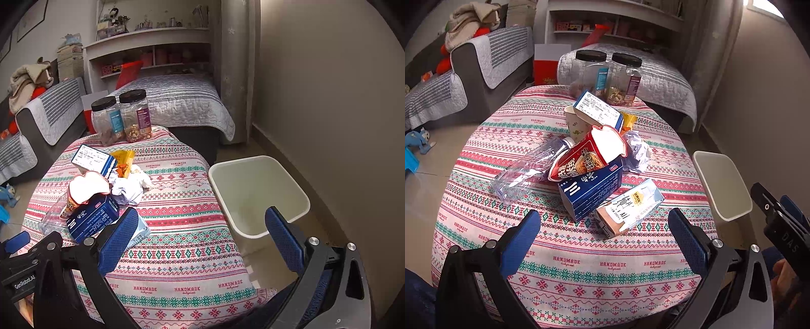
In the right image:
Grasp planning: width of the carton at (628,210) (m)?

0.055 m.

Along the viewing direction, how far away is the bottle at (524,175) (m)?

0.242 m.

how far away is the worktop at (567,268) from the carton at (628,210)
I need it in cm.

13.3 cm.

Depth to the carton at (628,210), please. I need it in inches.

9.4 in.

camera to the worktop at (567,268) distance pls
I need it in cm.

19.3 cm.

